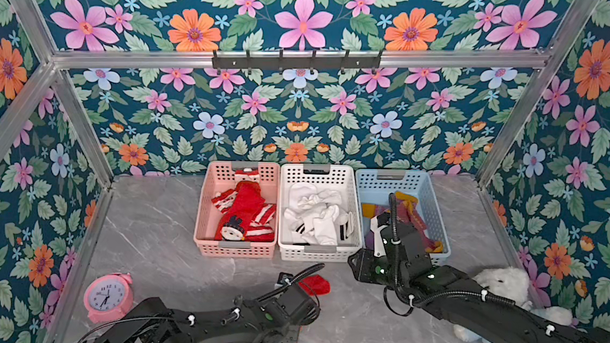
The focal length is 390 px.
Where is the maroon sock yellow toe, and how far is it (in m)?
(406, 204), 1.072 m
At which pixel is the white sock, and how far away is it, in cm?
(316, 215), 105.1 cm
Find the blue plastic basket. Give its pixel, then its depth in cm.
(418, 205), 115.1 cm
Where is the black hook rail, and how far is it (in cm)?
(348, 61), 91.9 cm
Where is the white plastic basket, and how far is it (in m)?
(319, 206), 1.089 m
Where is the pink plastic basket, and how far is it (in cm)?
(237, 217), 106.0 cm
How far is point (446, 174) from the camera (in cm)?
126.2
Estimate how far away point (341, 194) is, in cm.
116.2
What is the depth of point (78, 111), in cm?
105.0
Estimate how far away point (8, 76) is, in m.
0.83
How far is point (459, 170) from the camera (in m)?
1.25
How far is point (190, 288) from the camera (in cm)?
98.8
